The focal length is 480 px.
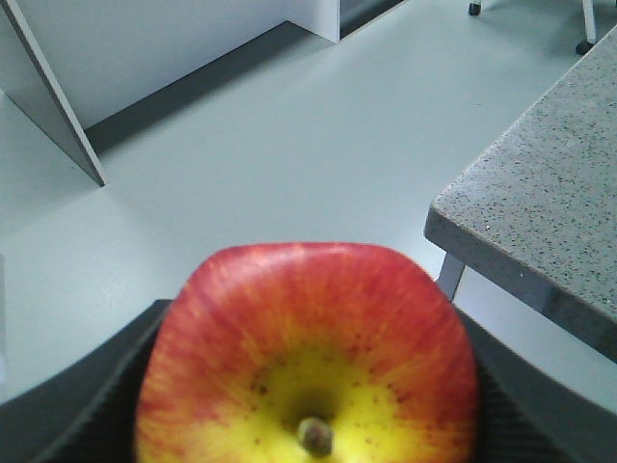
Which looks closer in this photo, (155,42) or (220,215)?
(220,215)

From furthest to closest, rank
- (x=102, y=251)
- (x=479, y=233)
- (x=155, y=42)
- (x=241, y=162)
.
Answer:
(x=155, y=42) → (x=241, y=162) → (x=102, y=251) → (x=479, y=233)

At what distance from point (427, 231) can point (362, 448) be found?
0.329 metres

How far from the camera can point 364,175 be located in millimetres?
1535

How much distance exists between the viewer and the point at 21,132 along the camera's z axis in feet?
5.747

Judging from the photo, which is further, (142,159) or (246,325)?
(142,159)

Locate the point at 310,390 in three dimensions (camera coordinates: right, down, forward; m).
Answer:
(0.001, 0.030, 0.084)

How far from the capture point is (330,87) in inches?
72.42

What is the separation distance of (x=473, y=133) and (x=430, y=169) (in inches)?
9.25

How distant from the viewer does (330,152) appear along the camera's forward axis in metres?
1.608

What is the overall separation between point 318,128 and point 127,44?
2.390 ft

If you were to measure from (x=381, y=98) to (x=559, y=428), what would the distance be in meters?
1.790

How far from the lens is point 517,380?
0.261 ft

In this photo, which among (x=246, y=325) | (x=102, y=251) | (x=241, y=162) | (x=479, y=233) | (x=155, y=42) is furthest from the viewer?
(x=155, y=42)

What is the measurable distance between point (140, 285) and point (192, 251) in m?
0.166

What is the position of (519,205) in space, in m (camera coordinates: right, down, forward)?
(0.163, -0.008, 0.371)

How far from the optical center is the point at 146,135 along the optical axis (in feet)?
5.625

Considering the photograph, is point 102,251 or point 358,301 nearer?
point 358,301

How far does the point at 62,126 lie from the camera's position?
1455 millimetres

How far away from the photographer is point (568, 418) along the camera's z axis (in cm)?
6.8

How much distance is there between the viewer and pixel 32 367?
1184 millimetres

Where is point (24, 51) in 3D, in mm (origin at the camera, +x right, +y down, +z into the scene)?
(-729, -423, 1241)

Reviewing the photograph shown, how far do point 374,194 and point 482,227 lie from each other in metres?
1.125
